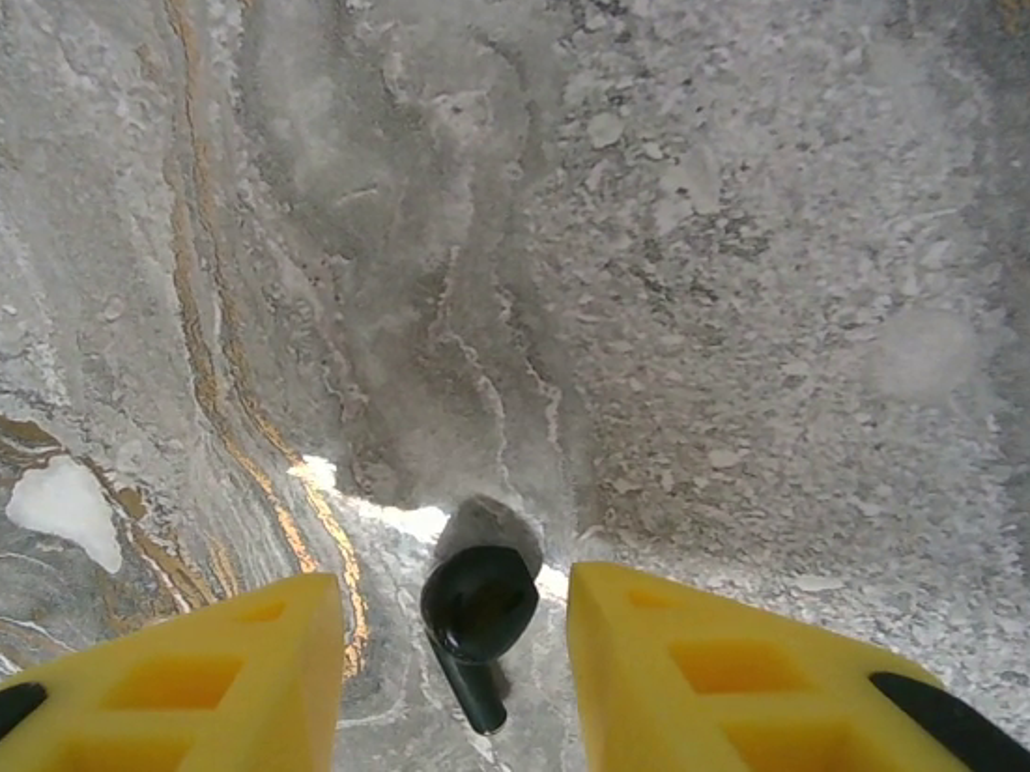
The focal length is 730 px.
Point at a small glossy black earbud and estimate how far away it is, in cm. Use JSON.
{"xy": [477, 595], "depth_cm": 10.0}
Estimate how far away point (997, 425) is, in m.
0.090
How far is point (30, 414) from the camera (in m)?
0.115
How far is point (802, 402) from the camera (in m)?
0.093
